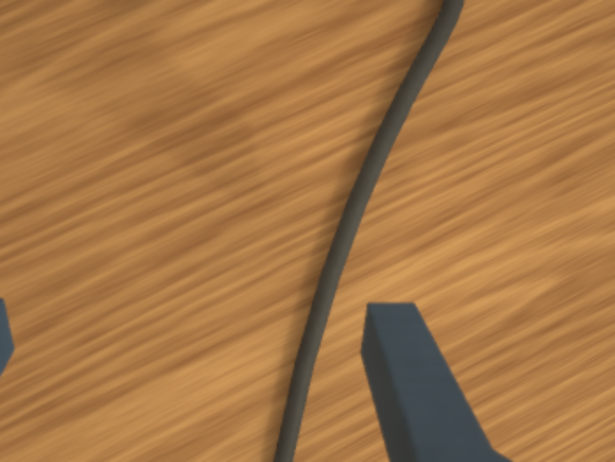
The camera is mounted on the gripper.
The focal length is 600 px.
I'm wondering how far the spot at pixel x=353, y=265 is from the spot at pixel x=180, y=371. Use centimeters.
5.0 centimeters
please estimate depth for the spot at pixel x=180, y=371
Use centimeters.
14.4 centimeters
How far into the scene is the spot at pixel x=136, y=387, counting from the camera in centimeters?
14.1 centimeters
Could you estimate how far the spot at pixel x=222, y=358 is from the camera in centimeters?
14.6 centimeters
